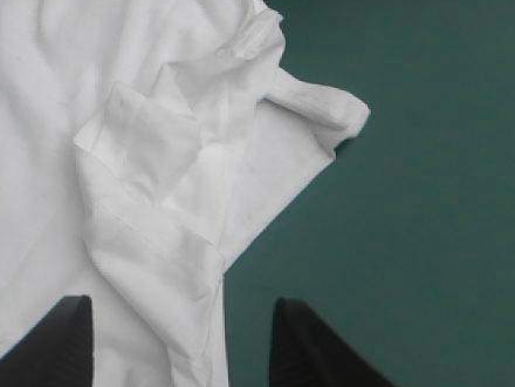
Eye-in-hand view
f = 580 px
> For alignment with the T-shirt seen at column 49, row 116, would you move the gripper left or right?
left
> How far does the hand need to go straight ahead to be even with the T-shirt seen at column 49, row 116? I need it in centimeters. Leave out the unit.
26.5
